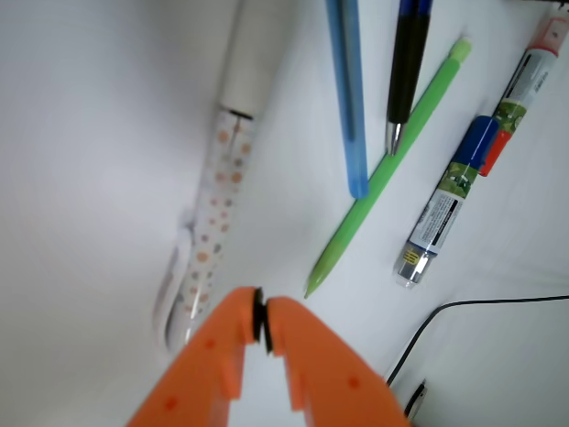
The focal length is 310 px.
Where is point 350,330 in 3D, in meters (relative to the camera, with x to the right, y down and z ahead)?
(0.051, 0.090, 0.236)

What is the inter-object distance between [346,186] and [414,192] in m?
0.083

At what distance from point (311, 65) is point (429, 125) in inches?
4.12

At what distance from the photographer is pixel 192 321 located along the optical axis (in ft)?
0.318

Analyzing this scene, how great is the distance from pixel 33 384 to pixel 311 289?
0.348ft

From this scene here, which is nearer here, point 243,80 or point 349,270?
point 243,80

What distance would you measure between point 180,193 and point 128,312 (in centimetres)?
3.7

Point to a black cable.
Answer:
(469, 302)

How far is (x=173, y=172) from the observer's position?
0.080m

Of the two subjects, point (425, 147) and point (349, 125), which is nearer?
point (349, 125)

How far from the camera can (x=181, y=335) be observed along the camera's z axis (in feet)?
0.323

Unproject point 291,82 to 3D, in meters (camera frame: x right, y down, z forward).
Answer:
(0.002, -0.038, 0.092)

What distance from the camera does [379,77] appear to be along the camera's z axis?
0.121m

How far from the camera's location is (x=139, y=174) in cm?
7.4

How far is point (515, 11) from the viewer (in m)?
0.188

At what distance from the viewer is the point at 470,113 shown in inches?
8.22

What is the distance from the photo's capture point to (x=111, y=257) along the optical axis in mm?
78

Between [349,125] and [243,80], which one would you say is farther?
[349,125]
